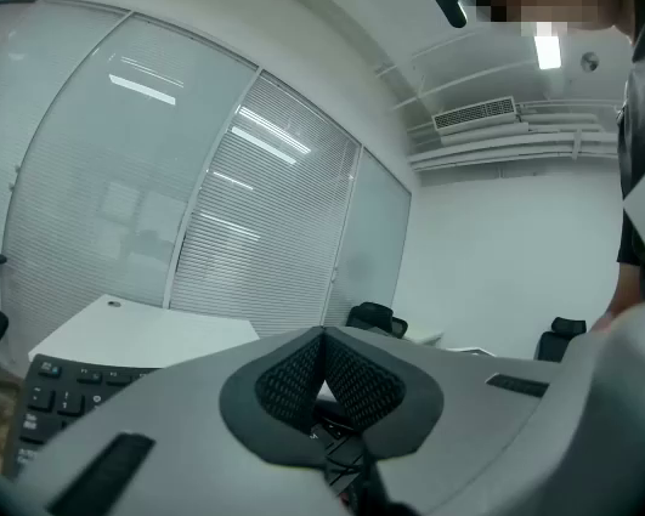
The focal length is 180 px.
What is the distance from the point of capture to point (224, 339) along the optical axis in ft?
2.331

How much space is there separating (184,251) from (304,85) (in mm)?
1400

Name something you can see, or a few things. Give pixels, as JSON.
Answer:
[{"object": "keyboard", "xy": [64, 384]}, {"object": "tabletop", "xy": [136, 324]}]

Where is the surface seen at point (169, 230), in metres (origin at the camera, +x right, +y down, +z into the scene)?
(-0.753, -0.123, 0.737)

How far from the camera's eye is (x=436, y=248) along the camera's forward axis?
187.3cm

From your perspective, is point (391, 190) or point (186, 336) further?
point (391, 190)

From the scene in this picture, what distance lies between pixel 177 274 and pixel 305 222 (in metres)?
0.828

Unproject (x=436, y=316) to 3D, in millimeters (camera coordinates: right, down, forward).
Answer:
(1201, 636, 1740)

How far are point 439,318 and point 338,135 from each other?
6.661 ft

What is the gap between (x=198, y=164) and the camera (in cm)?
76.3

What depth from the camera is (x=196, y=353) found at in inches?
21.23

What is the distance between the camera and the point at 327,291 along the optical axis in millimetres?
1416

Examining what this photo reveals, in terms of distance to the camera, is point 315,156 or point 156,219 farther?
point 315,156

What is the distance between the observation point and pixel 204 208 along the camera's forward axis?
830mm

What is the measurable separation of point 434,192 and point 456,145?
0.629 meters

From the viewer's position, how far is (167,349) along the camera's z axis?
48.8 cm

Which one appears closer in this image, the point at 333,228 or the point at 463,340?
the point at 333,228

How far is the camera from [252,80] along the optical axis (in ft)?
2.661
